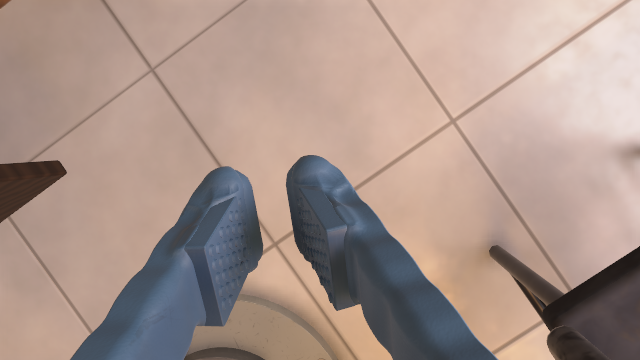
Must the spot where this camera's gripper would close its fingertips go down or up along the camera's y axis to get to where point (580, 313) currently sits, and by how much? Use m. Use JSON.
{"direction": "down", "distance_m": 0.150}

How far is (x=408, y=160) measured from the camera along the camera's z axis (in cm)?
114.5

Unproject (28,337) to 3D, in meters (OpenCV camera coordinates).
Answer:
(-0.647, 0.349, 1.227)

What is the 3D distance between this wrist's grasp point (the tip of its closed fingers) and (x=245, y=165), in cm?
100.3

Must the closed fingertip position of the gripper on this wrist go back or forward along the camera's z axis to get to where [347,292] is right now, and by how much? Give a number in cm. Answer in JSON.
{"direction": "back", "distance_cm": 3.2}

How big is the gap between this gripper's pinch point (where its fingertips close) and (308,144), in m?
0.984

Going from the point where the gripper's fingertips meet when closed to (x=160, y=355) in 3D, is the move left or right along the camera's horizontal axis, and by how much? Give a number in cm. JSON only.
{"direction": "left", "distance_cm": 2.0}

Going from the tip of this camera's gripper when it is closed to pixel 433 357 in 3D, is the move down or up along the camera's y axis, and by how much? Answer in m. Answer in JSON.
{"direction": "down", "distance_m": 0.023}

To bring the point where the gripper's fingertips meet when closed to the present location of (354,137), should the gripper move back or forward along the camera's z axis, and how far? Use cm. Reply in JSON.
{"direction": "forward", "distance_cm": 97.3}

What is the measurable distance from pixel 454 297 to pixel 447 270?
59 millimetres

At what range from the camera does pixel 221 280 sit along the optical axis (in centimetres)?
14.2

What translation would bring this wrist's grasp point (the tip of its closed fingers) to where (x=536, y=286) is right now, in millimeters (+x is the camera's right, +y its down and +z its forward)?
(343, 153, 664)

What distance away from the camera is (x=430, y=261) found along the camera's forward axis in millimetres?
1157

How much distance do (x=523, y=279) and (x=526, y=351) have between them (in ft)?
1.120

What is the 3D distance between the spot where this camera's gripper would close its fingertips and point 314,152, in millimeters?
983

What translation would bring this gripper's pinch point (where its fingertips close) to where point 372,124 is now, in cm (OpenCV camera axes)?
(12.3, -12.3, 96.8)

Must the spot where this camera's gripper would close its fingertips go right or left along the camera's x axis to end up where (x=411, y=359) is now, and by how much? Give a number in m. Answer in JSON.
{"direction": "right", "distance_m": 0.032}

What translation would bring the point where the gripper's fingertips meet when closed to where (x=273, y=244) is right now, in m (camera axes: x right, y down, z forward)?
(-0.084, 0.129, 1.000)

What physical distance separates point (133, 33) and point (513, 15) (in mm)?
783

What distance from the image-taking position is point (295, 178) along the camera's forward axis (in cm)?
15.9
